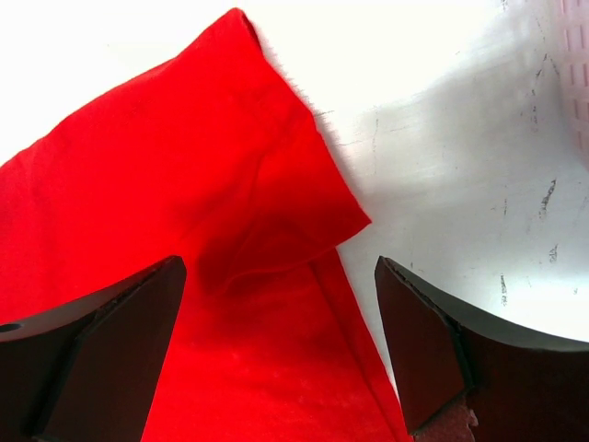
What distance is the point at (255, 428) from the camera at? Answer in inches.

Close to 7.8 inches.

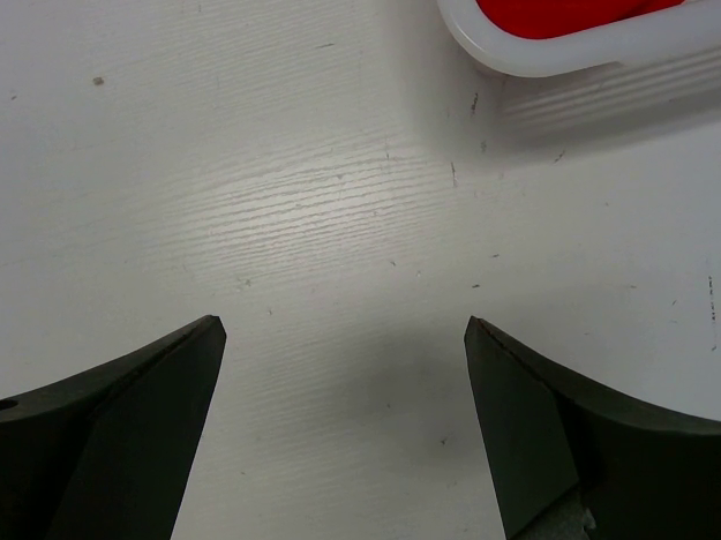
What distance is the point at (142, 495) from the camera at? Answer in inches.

Close to 3.8 inches.

